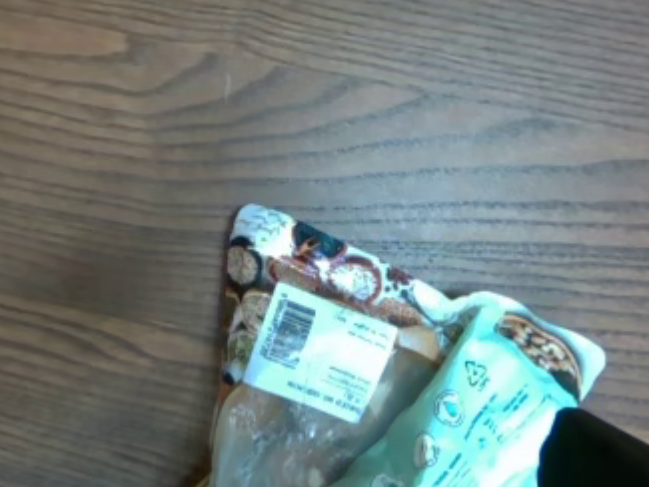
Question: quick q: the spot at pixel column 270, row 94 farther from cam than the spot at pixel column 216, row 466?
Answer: yes

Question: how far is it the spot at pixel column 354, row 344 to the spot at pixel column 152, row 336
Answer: 8.6 centimeters

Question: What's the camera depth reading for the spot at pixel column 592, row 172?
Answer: 29.3 centimeters

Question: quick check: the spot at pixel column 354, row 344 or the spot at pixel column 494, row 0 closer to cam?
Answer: the spot at pixel column 354, row 344

